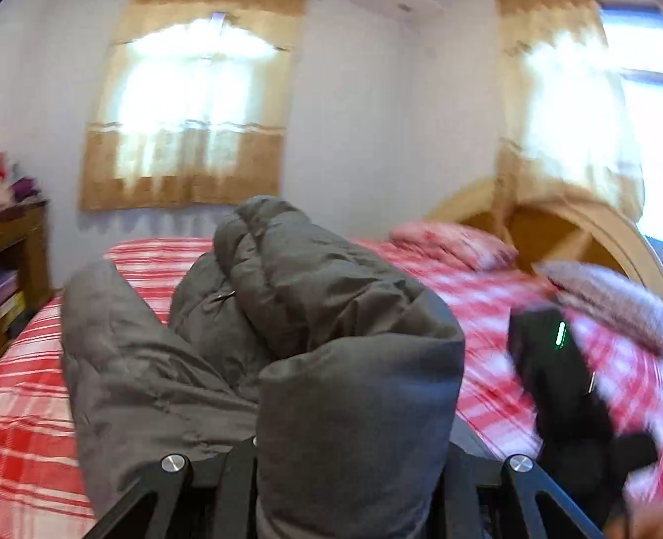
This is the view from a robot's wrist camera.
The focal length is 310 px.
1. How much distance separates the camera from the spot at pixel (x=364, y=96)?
about 215.8 cm
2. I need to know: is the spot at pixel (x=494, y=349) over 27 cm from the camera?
yep
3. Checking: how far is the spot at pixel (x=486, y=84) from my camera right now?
about 152.5 cm
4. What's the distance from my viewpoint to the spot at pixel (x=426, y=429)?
about 5.7 cm
